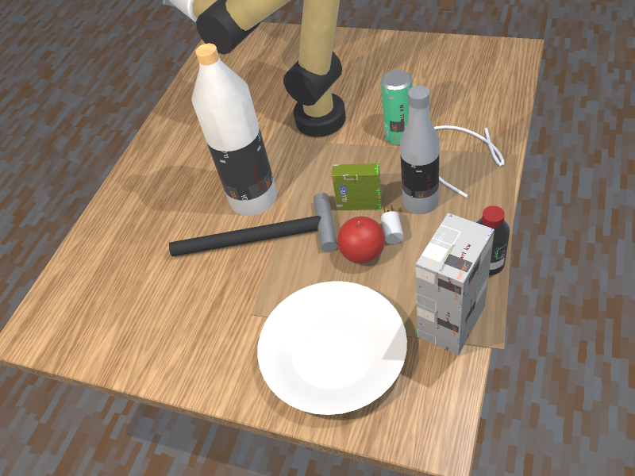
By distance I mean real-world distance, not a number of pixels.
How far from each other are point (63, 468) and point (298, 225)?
1135 mm

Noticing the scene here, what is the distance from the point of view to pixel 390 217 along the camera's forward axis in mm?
1027

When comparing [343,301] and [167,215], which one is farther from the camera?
[167,215]

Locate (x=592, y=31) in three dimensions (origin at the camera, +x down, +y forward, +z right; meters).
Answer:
(-0.835, 2.574, 1.111)

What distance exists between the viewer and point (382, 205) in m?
1.085

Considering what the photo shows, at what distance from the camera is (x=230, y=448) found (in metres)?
1.690

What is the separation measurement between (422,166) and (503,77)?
0.402m

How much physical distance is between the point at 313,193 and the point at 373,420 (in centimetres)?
43.1

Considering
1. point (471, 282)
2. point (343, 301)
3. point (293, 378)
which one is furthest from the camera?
point (343, 301)

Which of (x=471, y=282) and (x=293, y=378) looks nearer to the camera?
(x=471, y=282)

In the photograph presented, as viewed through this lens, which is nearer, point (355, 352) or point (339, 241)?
point (355, 352)

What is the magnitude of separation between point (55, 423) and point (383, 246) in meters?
1.285

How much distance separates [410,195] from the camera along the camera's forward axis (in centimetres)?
103.4

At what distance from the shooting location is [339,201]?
1074mm

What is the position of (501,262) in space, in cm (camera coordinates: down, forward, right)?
(3.7, 95.1, 27.4)

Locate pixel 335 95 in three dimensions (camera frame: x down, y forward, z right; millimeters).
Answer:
(-276, 1233, 35)

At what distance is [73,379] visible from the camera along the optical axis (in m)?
0.959

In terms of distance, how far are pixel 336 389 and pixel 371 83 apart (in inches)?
26.53

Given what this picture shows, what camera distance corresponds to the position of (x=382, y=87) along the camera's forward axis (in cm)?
108.9

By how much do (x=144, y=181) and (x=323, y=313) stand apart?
0.473 metres

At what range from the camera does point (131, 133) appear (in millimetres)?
2571

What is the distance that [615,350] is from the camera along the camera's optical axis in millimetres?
1714

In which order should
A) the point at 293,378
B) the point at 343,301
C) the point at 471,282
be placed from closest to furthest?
the point at 471,282 → the point at 293,378 → the point at 343,301
